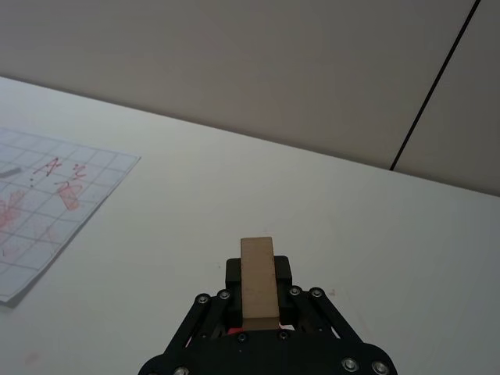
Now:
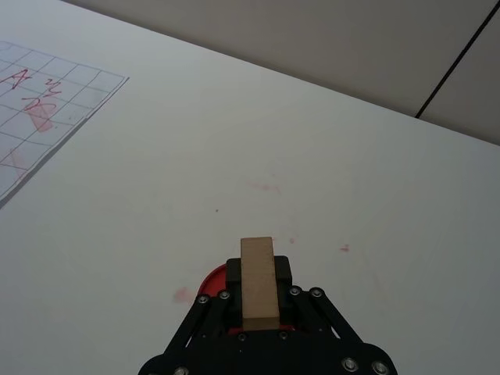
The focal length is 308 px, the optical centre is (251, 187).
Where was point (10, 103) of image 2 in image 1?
[45, 188]
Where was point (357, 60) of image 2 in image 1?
[332, 125]
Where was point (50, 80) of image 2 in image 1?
[76, 166]
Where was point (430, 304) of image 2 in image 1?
[413, 338]
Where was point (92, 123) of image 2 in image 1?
[112, 199]
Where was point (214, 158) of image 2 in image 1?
[215, 221]
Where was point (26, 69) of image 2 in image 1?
[57, 158]
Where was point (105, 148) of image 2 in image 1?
[124, 220]
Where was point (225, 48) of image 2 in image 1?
[220, 122]
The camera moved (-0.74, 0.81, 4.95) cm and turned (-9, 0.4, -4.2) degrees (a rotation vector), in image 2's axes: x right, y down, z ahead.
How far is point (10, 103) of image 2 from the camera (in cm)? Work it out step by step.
In image 1: (45, 188)
Lens distortion: small
Without the rotation = (45, 188) rotated by (9, -0.4, 4.2) degrees = (41, 124)
Disparity in x = 41 − 10 = 31 px
Pixels from centre = 41 − 251 = -210 px
Depth = (focal length × move right − pixels from centre × move ahead) / disparity = (308 × (-0.74) − (-210) × 4.95) / 31 = (-227.92 − (-1039.5)) / 31 = 811.58 / 31 = 26.2 cm
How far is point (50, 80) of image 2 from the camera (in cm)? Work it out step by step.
In image 1: (76, 166)
Lens distortion: small
Without the rotation = (76, 166) rotated by (9, -0.4, 4.2) degrees = (72, 103)
Disparity in y = 103 − 80 = 23 px
Pixels from centre = 103 − 187 = -84 px
Depth = (focal length × move down − pixels from centre × move ahead) / disparity = (308 × 0.81 − (-84) × 4.95) / 23 = (249.48 − (-415.8)) / 23 = 665.28 / 23 = 28.9 cm
